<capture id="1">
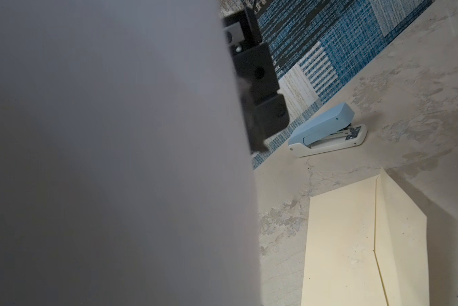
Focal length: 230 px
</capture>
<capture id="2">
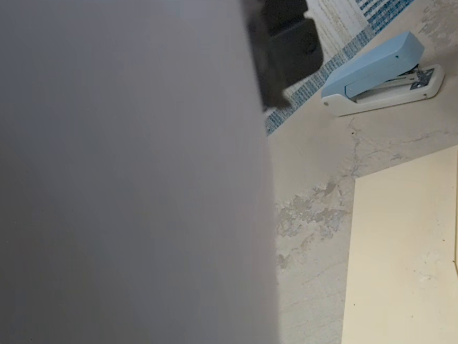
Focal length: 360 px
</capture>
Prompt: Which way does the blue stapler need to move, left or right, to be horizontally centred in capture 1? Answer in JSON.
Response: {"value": "left"}

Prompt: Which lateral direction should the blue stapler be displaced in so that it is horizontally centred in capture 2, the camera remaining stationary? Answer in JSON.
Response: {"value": "left"}

